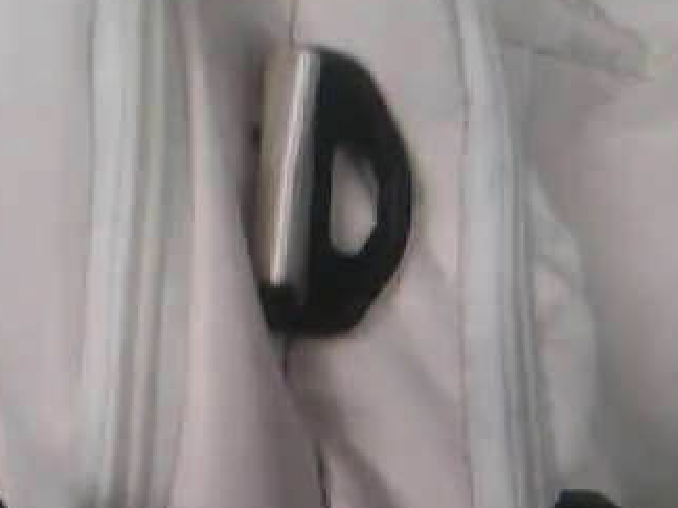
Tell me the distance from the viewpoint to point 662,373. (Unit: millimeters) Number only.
420

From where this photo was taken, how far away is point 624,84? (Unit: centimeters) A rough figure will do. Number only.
45

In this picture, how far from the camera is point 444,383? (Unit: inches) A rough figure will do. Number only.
7

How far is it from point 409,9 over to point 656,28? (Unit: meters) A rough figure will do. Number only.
0.31

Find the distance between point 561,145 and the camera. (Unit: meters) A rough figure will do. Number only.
0.44

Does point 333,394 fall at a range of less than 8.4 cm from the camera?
nope

